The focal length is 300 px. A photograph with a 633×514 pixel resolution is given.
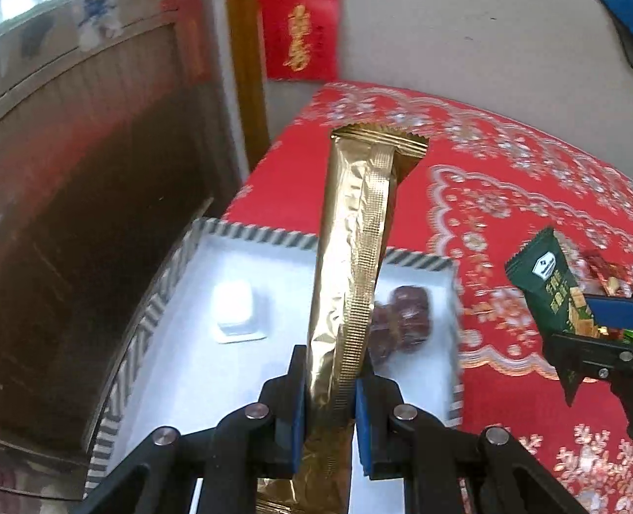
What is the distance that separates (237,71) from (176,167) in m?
0.249

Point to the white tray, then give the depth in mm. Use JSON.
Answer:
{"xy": [175, 397], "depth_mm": 188}

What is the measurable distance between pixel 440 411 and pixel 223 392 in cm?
15.5

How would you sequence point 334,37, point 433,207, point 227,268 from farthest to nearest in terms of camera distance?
point 334,37 > point 433,207 > point 227,268

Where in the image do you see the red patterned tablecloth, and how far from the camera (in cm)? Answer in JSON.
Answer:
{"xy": [504, 191], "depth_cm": 34.9}

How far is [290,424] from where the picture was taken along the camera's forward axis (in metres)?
0.072

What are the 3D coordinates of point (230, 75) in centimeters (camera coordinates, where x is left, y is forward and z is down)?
(18.6, 54.3, -39.0)

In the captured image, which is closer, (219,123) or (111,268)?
(111,268)

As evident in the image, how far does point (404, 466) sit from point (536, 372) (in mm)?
220

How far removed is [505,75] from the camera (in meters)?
0.468

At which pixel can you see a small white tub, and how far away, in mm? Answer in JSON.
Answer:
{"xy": [236, 311], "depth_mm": 216}

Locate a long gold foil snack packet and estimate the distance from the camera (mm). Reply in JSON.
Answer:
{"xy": [356, 269], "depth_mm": 100}

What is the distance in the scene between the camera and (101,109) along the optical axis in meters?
0.299

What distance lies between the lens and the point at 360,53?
539 millimetres

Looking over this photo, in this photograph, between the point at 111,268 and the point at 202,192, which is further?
the point at 202,192

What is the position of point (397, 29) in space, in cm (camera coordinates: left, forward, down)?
(-15.9, 47.5, -47.4)

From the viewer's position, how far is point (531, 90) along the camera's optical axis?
0.464 m

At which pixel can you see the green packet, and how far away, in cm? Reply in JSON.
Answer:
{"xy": [548, 284], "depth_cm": 11.9}

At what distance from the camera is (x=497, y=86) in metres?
0.494

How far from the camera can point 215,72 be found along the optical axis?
0.524 m

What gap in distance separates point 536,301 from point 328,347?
0.342 ft

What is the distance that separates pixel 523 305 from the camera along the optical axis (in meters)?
0.239
